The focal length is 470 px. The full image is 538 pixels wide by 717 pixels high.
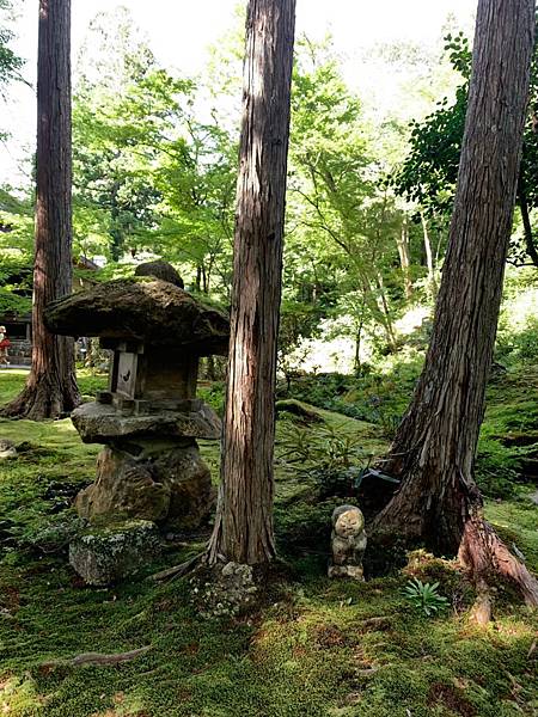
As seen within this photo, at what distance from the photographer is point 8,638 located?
2.17 metres

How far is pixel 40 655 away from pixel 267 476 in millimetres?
1264

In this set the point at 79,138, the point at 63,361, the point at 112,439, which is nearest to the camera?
the point at 112,439

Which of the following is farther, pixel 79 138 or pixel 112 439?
pixel 79 138

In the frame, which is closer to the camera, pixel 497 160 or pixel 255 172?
pixel 255 172

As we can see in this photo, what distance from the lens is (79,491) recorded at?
162 inches

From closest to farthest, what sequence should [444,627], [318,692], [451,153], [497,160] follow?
[318,692] < [444,627] < [497,160] < [451,153]

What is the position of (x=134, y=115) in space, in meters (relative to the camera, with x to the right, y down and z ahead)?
(-2.88, -5.21, 10.03)

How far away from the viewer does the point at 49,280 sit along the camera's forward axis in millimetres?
6801

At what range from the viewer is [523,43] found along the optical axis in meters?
2.88

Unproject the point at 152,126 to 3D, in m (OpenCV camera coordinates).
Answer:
(-2.51, -5.01, 10.09)

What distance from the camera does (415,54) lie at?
22297 millimetres

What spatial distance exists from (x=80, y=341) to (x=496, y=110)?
18356mm

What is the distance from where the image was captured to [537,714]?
1.77 m

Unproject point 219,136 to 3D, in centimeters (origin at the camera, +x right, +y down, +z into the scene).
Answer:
(-113, -504, 1064)

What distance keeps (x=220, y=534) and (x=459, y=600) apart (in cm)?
128

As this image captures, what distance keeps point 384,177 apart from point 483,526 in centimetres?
997

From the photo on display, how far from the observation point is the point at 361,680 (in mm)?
1868

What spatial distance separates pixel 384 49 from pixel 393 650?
25841mm

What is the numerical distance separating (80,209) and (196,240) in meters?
2.79

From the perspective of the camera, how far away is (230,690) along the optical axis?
181cm

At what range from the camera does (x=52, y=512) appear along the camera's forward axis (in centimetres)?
369
